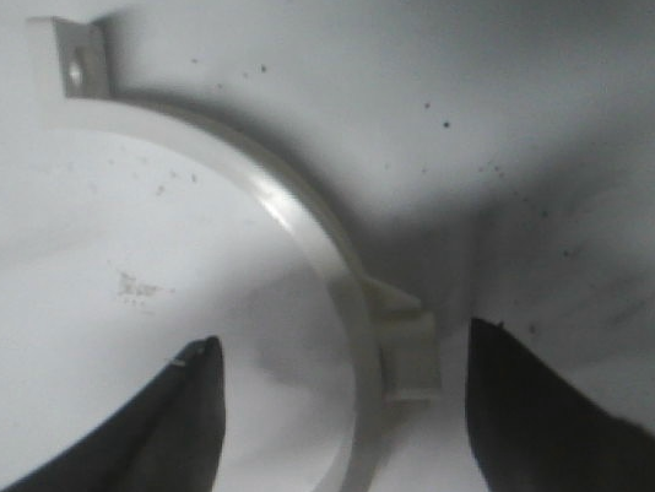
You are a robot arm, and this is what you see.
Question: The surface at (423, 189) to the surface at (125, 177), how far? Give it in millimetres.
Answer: Around 69mm.

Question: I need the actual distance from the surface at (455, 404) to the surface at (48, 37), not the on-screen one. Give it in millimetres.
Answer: Around 119mm.

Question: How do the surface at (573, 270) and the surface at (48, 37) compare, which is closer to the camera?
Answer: The surface at (48, 37).

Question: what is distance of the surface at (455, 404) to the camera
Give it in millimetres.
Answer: Around 146mm.

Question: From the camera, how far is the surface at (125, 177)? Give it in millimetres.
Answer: Around 141mm.

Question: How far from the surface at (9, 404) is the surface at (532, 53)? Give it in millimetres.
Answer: Around 150mm.

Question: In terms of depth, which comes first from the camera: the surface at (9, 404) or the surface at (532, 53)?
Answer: The surface at (532, 53).

